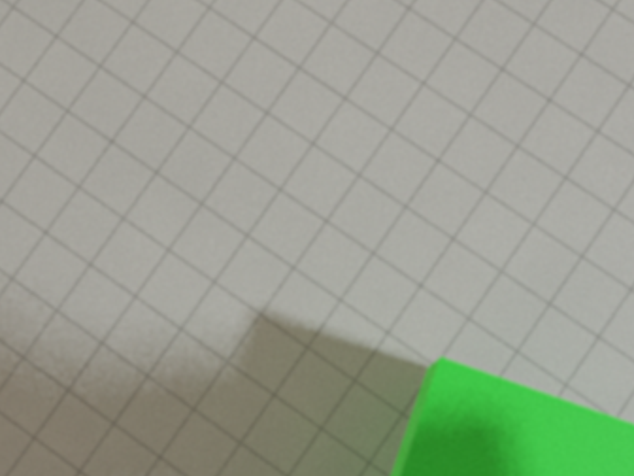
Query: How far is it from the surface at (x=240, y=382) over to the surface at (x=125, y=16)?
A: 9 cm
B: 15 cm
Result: A
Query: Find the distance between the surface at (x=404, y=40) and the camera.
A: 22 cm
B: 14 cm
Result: A
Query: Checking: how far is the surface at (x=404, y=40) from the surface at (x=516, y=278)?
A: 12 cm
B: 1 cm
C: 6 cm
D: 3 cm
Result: C
